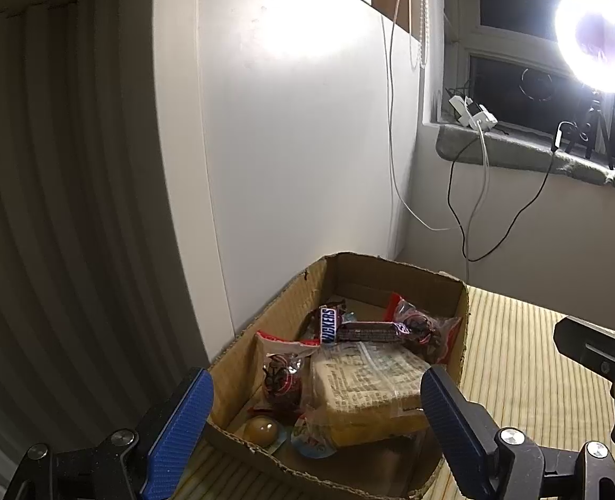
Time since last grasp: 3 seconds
Could you work out the distance between the dark bar at pixel (370, 330) and the round brown candy at pixel (261, 430) in metres? Just the number.

0.131

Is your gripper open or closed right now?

It is open.

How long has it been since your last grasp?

3 seconds

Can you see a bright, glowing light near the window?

Yes, a bright light is glowing near the window.

Under 0.4 m from the camera, the round brown candy at pixel (261, 430)? (Y/N)

Y

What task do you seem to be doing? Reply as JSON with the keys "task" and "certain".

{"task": "picking up or placing packaged items in a cardboard box", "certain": false}

Compute the depth of the dark bar at pixel (370, 330) in camera coordinates. (Unit: metres) Just the number.

0.282

